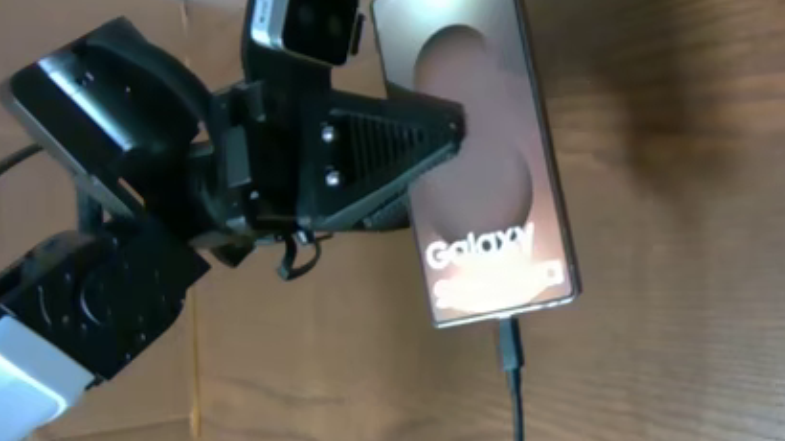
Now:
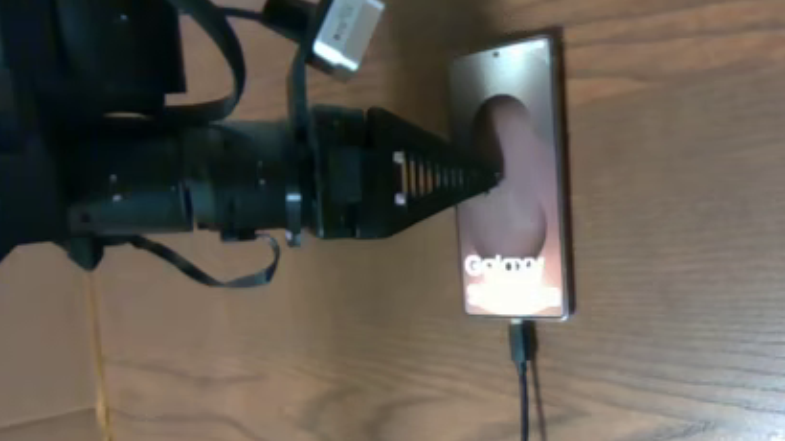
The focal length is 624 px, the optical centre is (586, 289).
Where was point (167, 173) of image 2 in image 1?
moved
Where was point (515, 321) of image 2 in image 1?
moved
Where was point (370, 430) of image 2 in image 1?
out of view
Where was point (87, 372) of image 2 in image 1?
[185, 384]
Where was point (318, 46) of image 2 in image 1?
moved
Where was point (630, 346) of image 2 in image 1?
[712, 397]
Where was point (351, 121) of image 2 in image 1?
moved
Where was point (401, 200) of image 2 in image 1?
moved
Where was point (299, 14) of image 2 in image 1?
moved
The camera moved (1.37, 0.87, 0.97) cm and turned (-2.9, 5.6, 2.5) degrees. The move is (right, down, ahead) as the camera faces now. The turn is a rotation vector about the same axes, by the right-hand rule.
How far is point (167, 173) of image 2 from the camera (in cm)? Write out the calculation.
In image 1: it moved, so can't triangulate
Estimated depth: about 28.7 cm
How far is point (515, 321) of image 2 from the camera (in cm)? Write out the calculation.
In image 1: it moved, so can't triangulate
Estimated depth: about 38.8 cm
